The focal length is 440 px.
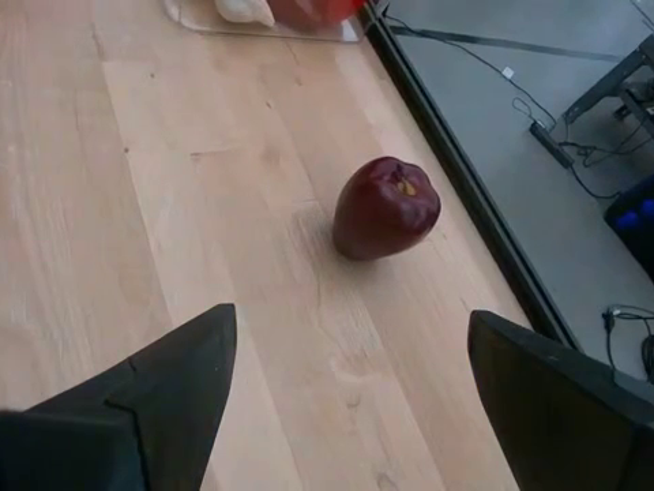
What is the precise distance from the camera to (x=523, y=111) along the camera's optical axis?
2.371m

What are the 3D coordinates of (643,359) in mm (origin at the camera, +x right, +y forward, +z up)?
(1254, 1766, -451)

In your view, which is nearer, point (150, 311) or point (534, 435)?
point (534, 435)

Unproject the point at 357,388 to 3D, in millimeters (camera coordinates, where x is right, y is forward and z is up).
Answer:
(21, 305, -98)

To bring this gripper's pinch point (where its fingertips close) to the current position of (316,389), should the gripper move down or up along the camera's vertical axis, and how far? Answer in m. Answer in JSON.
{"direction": "down", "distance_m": 0.076}

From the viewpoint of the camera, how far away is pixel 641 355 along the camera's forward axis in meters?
1.773

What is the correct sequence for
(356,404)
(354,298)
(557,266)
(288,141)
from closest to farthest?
(356,404) → (354,298) → (288,141) → (557,266)

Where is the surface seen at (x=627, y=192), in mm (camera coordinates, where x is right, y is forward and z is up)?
(1433, 2129, 251)

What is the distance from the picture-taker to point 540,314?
1.295ft

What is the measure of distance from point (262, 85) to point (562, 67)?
120.08 inches

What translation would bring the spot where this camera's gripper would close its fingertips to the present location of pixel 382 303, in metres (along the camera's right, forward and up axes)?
(0.035, 0.239, -0.026)

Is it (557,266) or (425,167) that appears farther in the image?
(557,266)

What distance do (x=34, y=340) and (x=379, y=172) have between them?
0.233 m

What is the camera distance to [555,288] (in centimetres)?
177.4

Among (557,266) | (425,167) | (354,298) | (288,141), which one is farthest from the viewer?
(557,266)

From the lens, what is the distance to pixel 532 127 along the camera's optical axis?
2301mm

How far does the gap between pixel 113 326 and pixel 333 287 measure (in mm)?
153

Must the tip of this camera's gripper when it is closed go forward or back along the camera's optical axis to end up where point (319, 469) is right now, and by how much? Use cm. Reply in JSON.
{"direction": "forward", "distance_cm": 15.9}

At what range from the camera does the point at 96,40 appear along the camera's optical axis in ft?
1.182

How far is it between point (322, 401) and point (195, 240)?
14.0 centimetres

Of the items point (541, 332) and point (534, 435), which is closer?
point (534, 435)

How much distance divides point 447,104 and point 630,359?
1.323m

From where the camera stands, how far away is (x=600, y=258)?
199.4cm

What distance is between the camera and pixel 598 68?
306.2 centimetres

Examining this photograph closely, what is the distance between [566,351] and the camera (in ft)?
0.274

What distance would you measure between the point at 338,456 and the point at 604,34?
13.843 feet

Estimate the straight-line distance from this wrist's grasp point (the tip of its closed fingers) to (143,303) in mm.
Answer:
206
